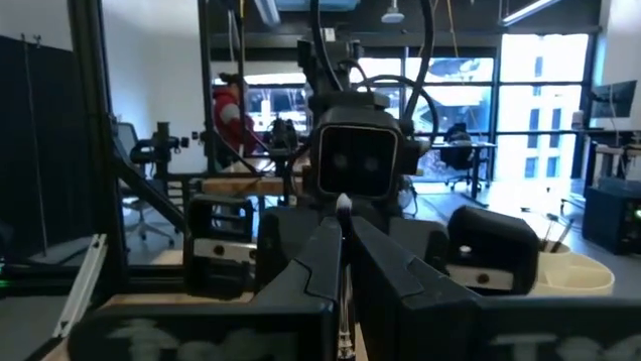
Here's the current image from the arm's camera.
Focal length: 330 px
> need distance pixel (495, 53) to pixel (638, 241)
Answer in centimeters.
280.8 centimeters
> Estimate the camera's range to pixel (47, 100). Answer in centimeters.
256.3 centimeters
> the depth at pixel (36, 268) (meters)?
0.589 meters
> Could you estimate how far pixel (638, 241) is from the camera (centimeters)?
259.9 centimeters
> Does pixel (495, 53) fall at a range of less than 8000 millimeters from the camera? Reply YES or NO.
YES
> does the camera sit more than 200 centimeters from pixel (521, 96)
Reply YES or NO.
YES
